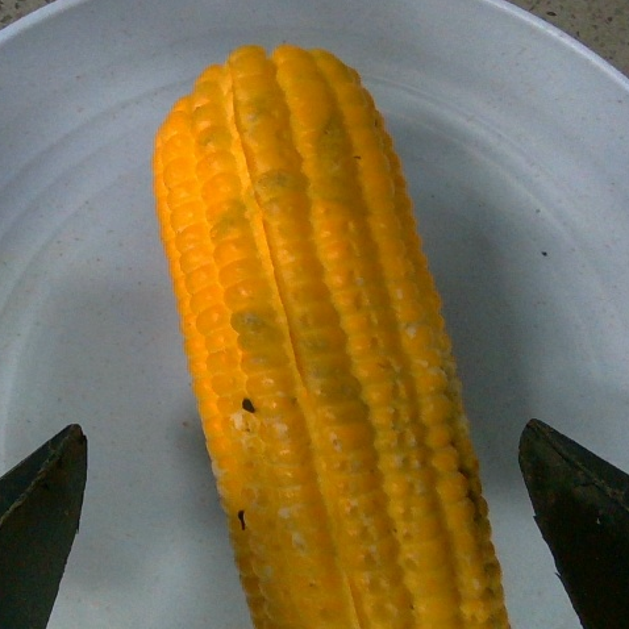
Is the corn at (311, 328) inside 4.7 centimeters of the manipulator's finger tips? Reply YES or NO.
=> YES
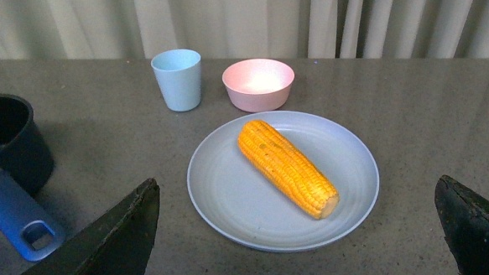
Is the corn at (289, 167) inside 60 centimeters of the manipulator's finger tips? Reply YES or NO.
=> YES
